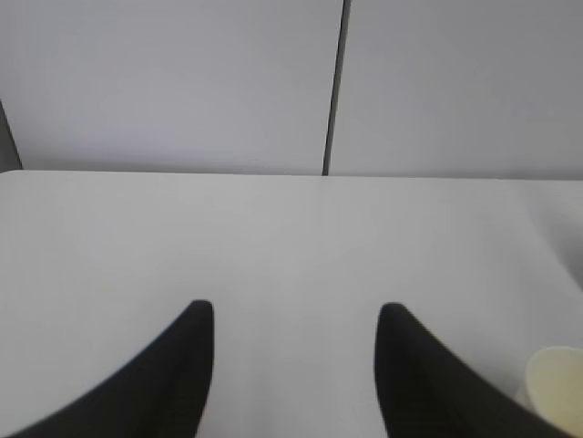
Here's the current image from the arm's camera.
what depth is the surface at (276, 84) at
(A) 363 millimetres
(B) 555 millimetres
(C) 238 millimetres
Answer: (B) 555 millimetres
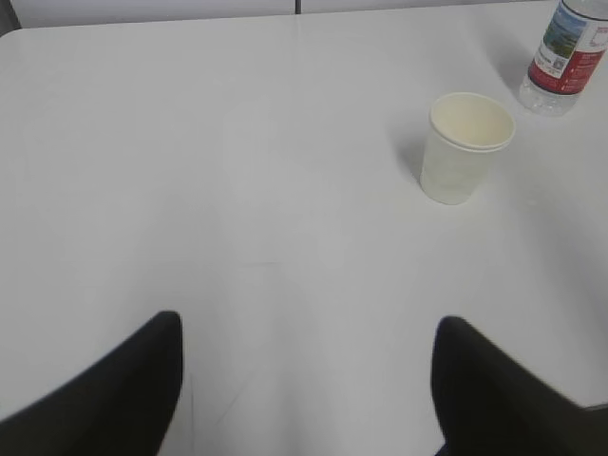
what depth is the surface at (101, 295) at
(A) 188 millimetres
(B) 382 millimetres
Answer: (B) 382 millimetres
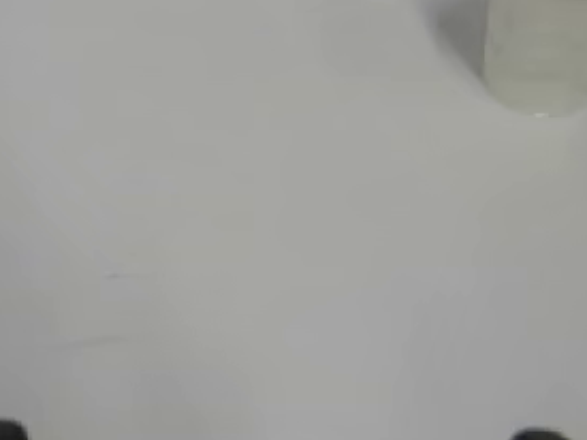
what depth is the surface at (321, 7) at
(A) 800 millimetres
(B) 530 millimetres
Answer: (B) 530 millimetres
